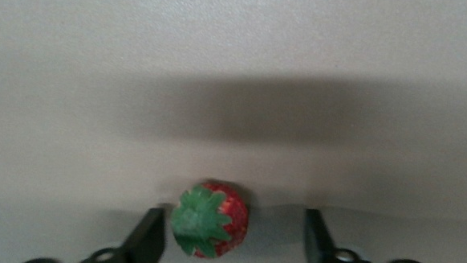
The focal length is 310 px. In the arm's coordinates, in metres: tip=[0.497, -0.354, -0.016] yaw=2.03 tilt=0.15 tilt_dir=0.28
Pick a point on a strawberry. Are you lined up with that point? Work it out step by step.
Strawberry: pixel (209, 221)
Going straight down, the gripper lands at: (234, 221)
Offset right in the image ≈ -0.008 m
Offset up in the image ≈ 0.021 m
Image right, in the arm's axes = (cos(yaw), sin(yaw)) = (cos(2.03), sin(2.03)) = (-0.443, 0.896)
Image up, in the arm's axes = (-sin(yaw), cos(yaw)) = (-0.896, -0.443)
Move = offset right × image right + offset up × image up = -0.008 × (-0.443, 0.896) + 0.021 × (-0.896, -0.443) = (-0.015, -0.016) m
Goal = tip + move = (0.497, -0.354) + (-0.015, -0.016) = (0.482, -0.370) m
Distance to move = √((-0.015)² + (-0.016)²) = 0.022 m
Lined up (within 0.02 m)? 0.022 ≥ 0.02, so no
